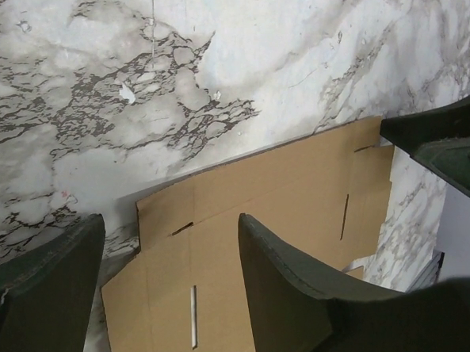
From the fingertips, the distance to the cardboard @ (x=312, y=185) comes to 0.16 m.
